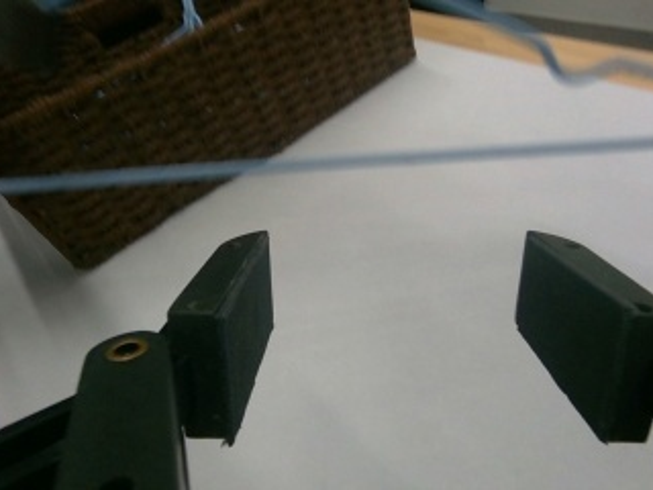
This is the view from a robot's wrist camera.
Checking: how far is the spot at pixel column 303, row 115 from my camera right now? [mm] about 401 mm
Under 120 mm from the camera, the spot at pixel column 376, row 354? no
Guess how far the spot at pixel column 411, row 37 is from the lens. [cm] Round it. about 44 cm
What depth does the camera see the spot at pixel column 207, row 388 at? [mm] about 71 mm
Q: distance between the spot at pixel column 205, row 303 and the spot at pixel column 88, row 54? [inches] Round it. about 21 in
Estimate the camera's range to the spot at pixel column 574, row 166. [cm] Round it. about 31 cm
